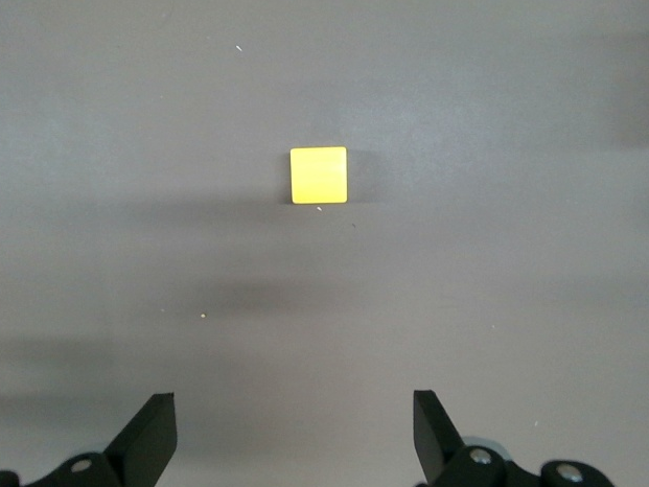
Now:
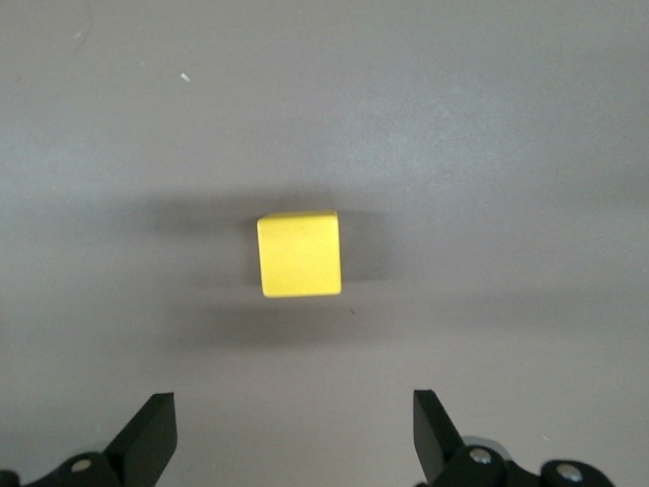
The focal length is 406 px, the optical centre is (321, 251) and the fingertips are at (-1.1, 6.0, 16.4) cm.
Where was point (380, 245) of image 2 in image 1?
[376, 175]
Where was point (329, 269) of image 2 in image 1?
[339, 184]
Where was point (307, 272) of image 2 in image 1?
[324, 186]
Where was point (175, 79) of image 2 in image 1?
[231, 50]
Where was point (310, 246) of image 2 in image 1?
[326, 168]
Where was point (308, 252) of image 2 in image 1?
[325, 173]
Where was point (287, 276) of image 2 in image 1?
[310, 189]
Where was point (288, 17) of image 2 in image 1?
[315, 7]
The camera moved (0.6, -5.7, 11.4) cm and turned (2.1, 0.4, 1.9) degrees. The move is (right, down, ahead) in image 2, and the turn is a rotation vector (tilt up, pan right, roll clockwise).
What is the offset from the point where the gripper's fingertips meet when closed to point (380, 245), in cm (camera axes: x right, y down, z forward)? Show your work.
Same point in image 1: (376, 175)
Lens distortion: small
Corrected for the turn = (376, 175) rotated by (-2.1, -0.4, -1.9) degrees = (370, 189)
Disparity in y = 189 - 245 = -56 px
Pixels from centre = 189 - 251 = -62 px
Depth = (focal length · move down - pixels from centre · move ahead) / disparity = (406 · (-5.7) - (-62) · 11.4) / (-56) = (-2314.2 - (-706.8)) / (-56) = -1607.4 / (-56) = 28.7 cm
Right of the camera = (x - centre x) · depth / focal length = (380 - 321) · 28.7 / 406 = 4.2 cm
Down from the camera = (y - centre y) · depth / focal length = (245 - 251) · 28.7 / 406 = -0.4 cm
From the fingertips = (right, down, depth) - fingertips = (4.2, -0.4, 28.7) - (-1.1, 6.0, 16.4) = (5.3, -6.4, 12.3) cm
Is that point where the fingertips would close? no
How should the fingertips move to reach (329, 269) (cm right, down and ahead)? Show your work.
Same point in image 1: (339, 184)
Lens distortion: small
Corrected for the turn = (339, 184) rotated by (-2.1, -0.4, -1.9) degrees = (334, 199)
Disparity in y = 199 - 269 = -70 px
Pixels from centre = 199 - 251 = -52 px
Depth = (focal length · move down - pixels from centre · move ahead) / disparity = (406 · (-5.7) - (-52) · 11.4) / (-70) = (-2314.2 - (-592.8)) / (-70) = -1721.4 / (-70) = 24.6 cm
Right of the camera = (x - centre x) · depth / focal length = (329 - 321) · 24.6 / 406 = 0.5 cm
Down from the camera = (y - centre y) · depth / focal length = (269 - 251) · 24.6 / 406 = 1.1 cm
From the fingertips = (right, down, depth) - fingertips = (0.5, 1.1, 24.6) - (-1.1, 6.0, 16.4) = (1.6, -4.9, 8.2) cm
Is that point where the fingertips would close? no
